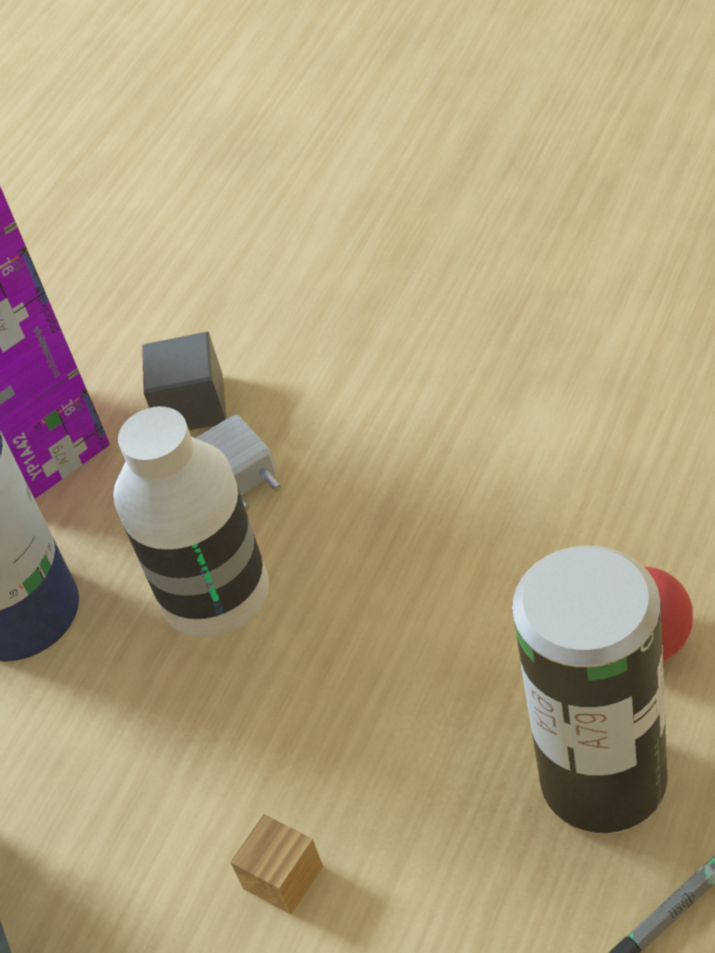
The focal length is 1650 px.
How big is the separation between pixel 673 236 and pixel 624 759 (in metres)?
0.36

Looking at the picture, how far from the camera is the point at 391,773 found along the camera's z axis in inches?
28.10

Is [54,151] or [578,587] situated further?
[54,151]

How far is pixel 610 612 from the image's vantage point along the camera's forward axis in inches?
23.13

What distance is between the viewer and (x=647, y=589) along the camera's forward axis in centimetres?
59.1

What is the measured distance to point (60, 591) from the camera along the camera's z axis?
2.557 feet

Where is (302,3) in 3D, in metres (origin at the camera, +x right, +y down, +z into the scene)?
(-0.037, -0.316, 1.099)

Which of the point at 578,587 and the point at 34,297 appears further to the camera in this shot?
the point at 34,297

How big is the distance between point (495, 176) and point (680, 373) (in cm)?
19.0

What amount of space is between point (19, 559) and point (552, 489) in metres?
0.26

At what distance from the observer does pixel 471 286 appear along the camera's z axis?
0.90 metres

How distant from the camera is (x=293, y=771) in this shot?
28.45 inches

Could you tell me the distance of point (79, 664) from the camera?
0.78m

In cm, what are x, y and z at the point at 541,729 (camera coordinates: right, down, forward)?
(7.1, 9.7, 63.4)

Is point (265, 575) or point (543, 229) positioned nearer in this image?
point (265, 575)

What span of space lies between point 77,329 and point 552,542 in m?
0.31

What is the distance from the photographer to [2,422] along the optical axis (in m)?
0.81
